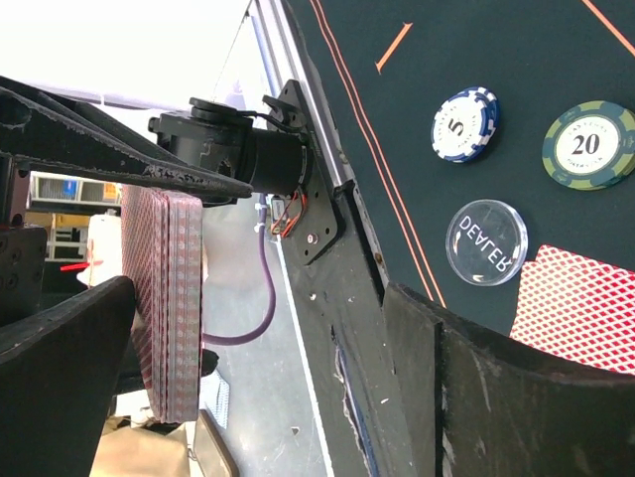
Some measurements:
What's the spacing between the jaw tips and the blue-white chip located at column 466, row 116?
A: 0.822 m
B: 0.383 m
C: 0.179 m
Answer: C
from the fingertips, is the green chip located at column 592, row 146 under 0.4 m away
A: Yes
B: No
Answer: A
